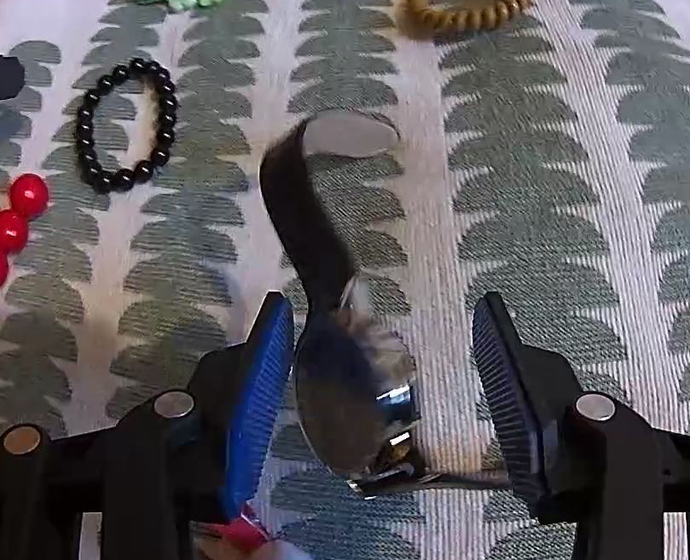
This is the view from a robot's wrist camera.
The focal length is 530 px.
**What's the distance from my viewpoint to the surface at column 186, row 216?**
201 mm

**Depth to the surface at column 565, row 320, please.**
150 mm

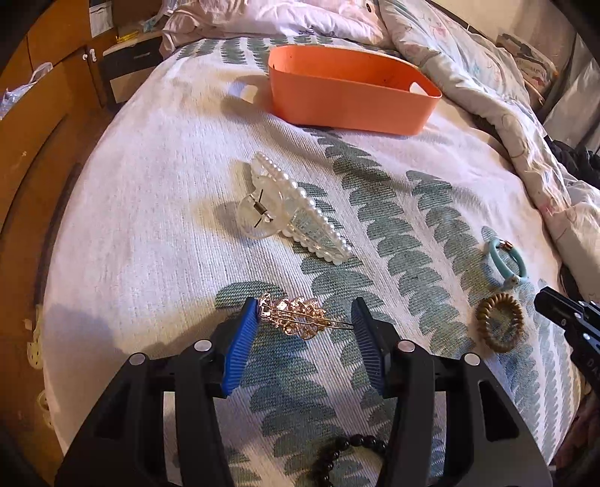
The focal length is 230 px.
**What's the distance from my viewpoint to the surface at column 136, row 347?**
103 mm

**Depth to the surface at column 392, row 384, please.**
61 mm

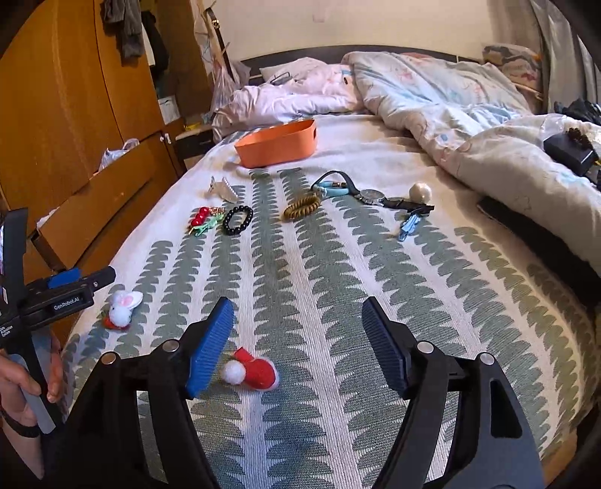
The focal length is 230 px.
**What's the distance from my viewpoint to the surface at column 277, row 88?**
922 mm

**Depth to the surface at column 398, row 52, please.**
1162 mm

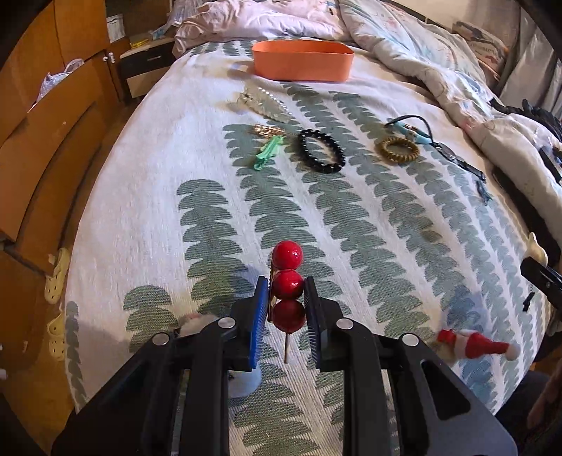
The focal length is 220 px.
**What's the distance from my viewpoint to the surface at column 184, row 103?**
279 mm

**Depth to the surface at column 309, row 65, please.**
314 mm

